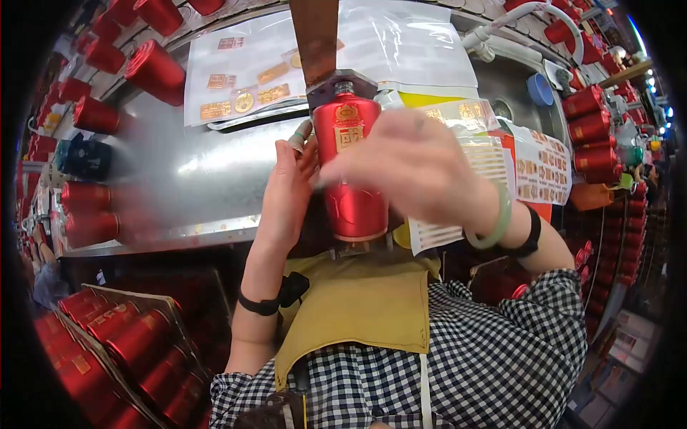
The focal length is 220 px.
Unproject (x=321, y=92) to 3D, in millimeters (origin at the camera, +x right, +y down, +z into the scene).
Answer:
(-39, -153, 262)

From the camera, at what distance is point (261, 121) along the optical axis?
1.102 ft

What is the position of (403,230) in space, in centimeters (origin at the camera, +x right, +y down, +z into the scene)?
(8.8, 3.8, 36.4)

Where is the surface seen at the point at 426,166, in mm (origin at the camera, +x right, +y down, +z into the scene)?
(49, -26, 136)

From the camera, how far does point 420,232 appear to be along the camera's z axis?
361mm

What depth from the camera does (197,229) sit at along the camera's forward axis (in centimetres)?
34.2

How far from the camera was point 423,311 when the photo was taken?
0.716 feet

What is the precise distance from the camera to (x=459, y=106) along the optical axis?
369 mm

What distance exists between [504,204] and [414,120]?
12.4 centimetres

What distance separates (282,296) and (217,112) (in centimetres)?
34.6

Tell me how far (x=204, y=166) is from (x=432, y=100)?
1.472 feet

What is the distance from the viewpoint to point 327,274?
1.163 feet

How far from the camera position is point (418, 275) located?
298 mm

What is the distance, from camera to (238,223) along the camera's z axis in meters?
0.347

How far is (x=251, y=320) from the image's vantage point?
0.269 metres
